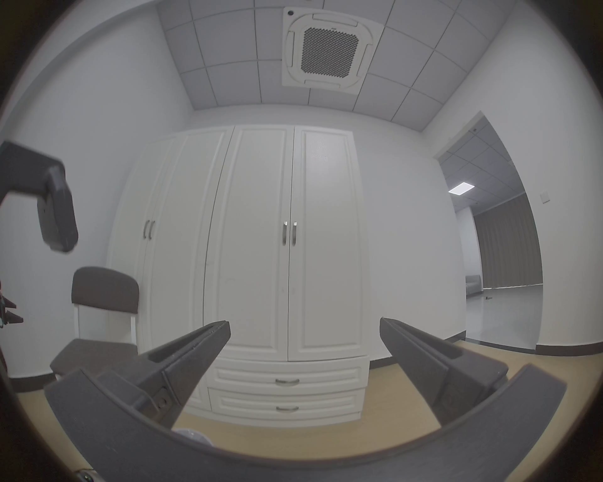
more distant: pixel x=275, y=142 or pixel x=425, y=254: Pixel x=425, y=254.
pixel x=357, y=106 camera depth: 1.72 metres.
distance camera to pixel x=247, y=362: 0.61 metres.
